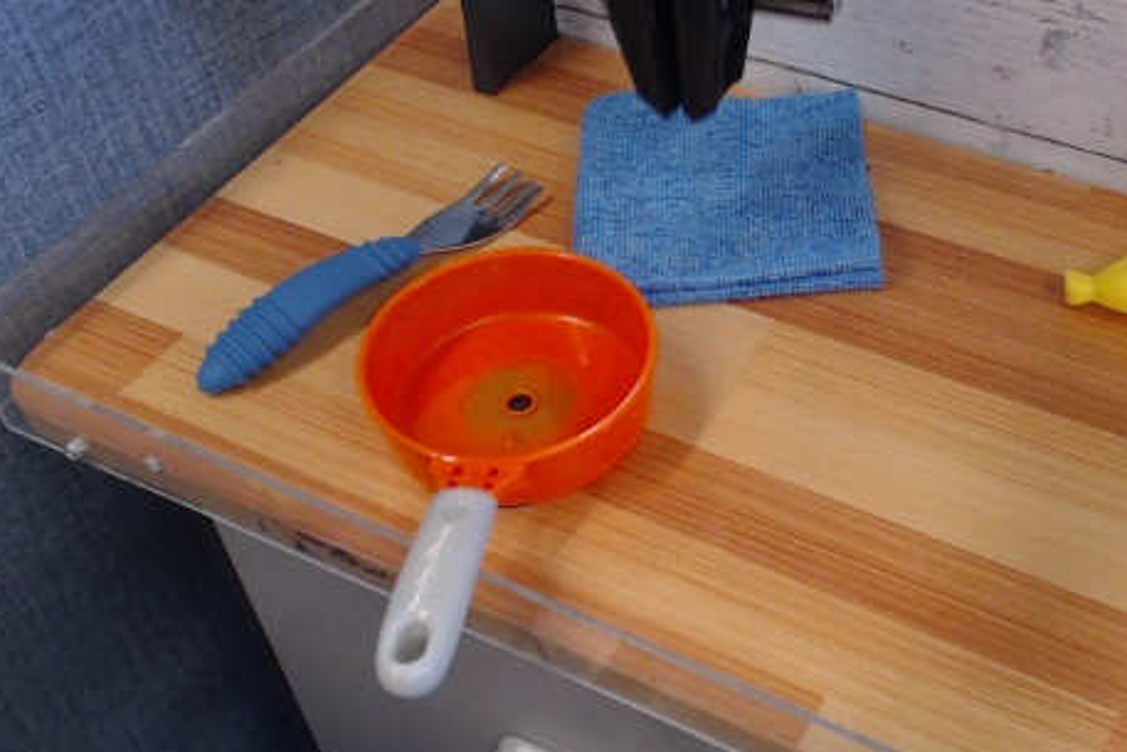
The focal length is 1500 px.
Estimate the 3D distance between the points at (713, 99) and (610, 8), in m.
0.042
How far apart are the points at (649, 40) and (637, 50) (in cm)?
0.5
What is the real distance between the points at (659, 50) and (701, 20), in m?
0.030
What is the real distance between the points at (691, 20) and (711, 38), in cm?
0.8
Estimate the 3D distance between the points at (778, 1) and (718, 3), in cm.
1.8
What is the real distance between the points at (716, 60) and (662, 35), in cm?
2.7
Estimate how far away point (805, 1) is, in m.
0.444
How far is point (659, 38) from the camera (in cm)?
47.6
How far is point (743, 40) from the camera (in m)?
0.481
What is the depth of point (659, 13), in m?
0.477
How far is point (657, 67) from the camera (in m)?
0.479
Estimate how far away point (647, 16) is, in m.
0.465
